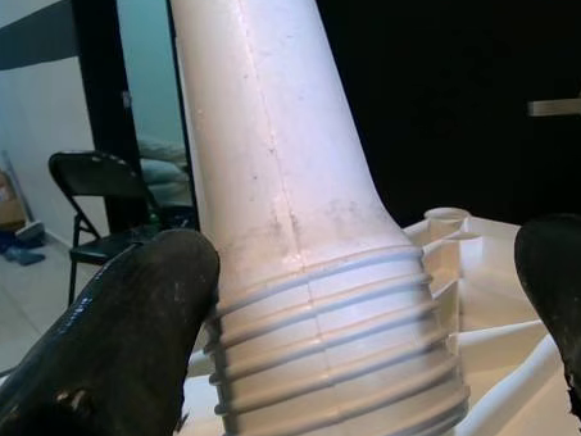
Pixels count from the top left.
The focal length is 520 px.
The camera is separated from the spot at x=231, y=328 by 9.3cm.
The spot at x=355, y=327 appears at a camera distance of 8.5cm.
Seen from the camera, the spot at x=155, y=263 lies at a depth of 8.2cm.
As for the spot at x=205, y=284 and the spot at x=94, y=399, the farther away is the spot at x=205, y=284.
